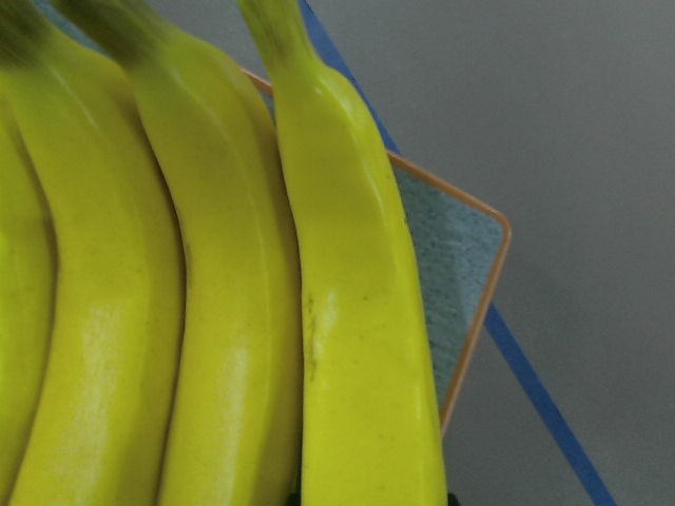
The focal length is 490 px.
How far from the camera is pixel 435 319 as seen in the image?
176 millimetres

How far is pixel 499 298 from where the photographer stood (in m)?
0.242

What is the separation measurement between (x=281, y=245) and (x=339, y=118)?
0.117ft

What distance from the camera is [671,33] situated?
308 millimetres

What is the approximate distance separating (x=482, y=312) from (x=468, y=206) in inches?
1.53

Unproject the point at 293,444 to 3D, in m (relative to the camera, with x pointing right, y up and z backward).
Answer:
(-0.011, -0.048, -0.125)

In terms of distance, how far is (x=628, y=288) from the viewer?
26.0 cm

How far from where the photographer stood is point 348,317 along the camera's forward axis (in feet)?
0.387

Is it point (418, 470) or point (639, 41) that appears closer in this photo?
point (418, 470)

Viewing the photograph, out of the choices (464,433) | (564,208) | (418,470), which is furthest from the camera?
(564,208)

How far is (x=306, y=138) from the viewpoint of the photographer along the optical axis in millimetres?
124

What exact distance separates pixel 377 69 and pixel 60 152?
0.566 ft

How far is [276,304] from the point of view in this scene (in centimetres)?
12.6

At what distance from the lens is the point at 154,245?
132 millimetres

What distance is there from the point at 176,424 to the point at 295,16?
10.9 centimetres

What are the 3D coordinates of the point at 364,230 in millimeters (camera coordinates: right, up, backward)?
(7, 6, -120)

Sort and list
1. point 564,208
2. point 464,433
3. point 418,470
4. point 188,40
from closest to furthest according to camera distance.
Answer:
point 418,470, point 188,40, point 464,433, point 564,208

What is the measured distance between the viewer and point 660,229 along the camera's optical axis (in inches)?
10.76

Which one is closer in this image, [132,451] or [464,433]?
[132,451]

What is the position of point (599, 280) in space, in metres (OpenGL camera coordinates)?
(0.138, -0.014, -0.257)

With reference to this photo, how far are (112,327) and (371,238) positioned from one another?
0.231 feet

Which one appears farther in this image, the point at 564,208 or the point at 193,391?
the point at 564,208
